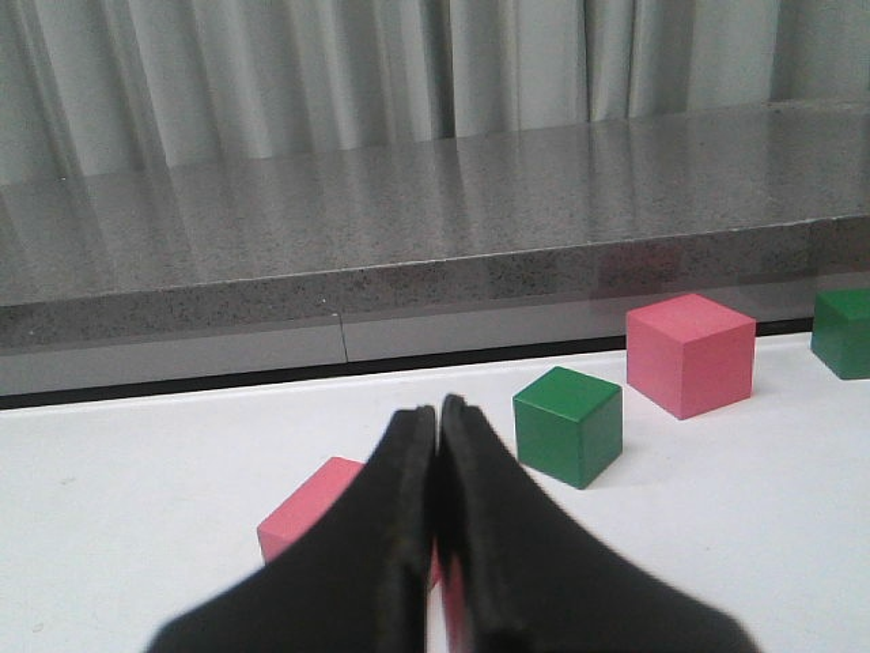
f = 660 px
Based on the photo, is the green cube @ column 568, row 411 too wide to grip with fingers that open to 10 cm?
No.
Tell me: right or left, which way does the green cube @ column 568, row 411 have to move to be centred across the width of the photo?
Left.
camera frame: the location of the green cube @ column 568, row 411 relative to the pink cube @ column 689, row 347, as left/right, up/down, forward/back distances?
Left by 8.8 cm, down by 3.4 cm and back by 4.4 cm.
